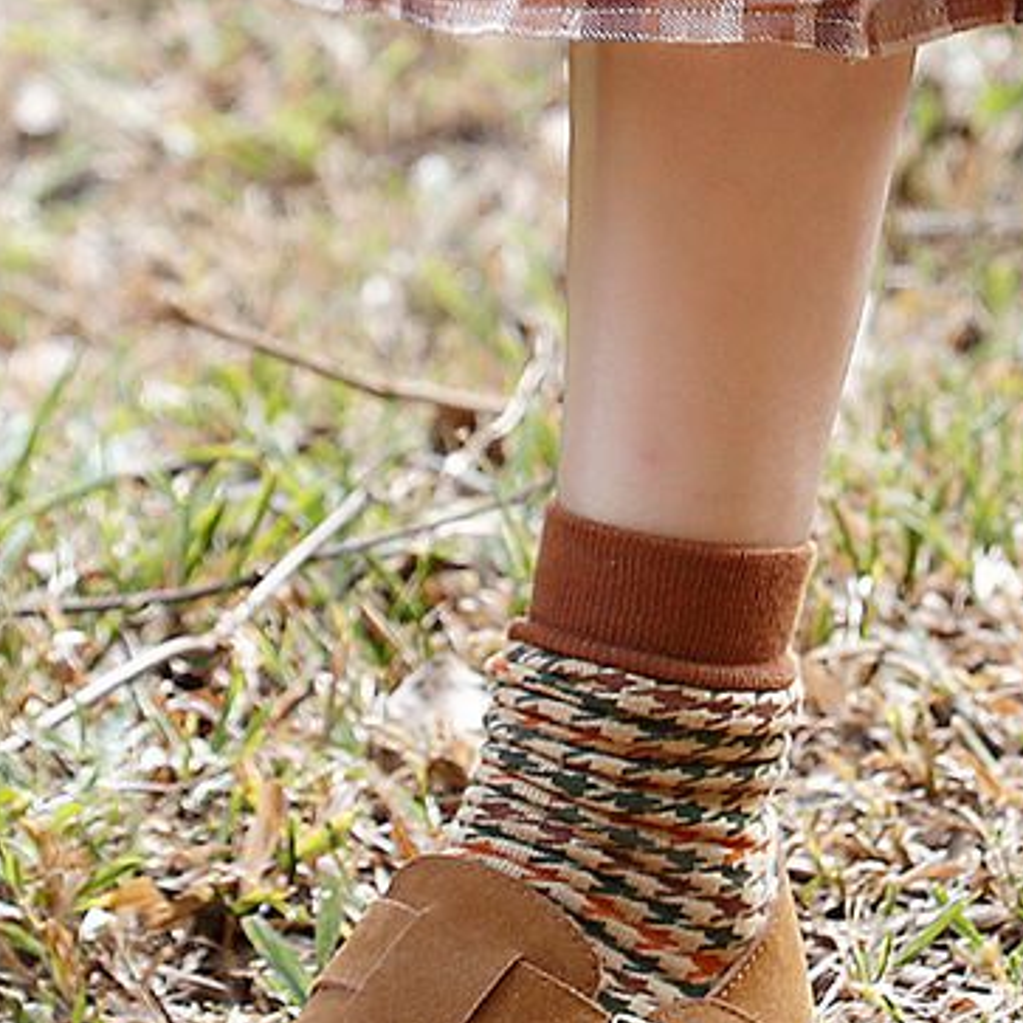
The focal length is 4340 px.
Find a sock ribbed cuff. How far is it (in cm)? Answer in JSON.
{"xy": [666, 604], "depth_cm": 120.0}
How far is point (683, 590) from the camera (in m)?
1.198
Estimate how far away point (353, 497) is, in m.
1.642
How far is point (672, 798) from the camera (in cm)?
121.0
